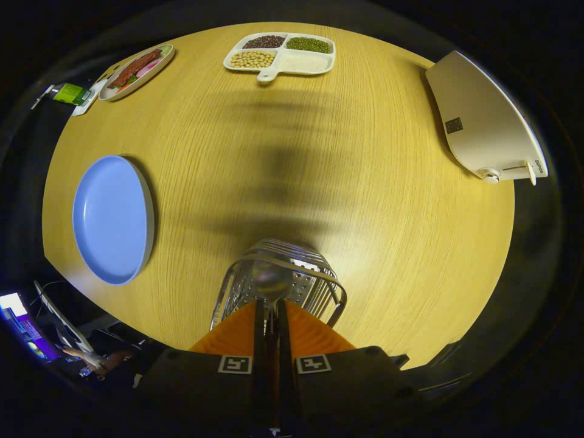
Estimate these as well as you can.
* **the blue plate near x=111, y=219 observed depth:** 21.7 cm.
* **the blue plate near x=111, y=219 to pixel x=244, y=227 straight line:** 22.8 cm.
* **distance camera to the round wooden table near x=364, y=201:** 20.1 cm.
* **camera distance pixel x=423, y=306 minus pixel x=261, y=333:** 10.8 cm.
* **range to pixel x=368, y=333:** 20.1 cm.
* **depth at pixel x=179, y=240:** 21.8 cm.
